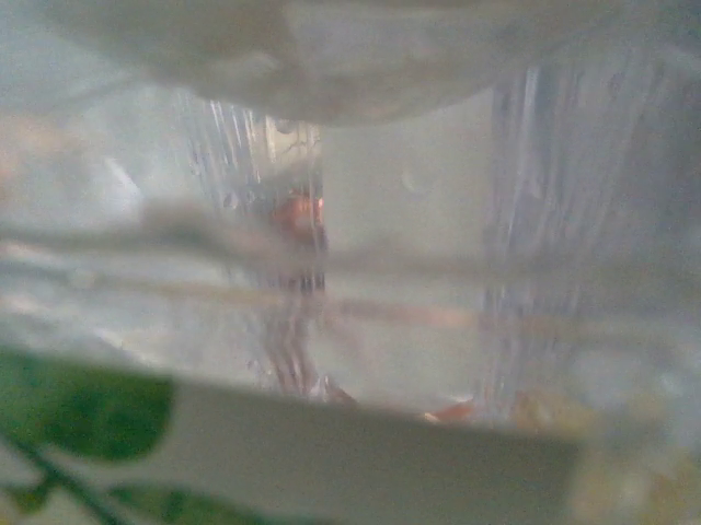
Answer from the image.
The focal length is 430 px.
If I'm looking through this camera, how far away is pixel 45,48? 150 mm
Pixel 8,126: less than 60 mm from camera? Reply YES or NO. NO
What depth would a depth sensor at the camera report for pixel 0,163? 148 mm
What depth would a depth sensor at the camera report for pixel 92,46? 154 mm
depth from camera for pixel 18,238 156 mm
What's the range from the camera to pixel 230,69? 168 mm
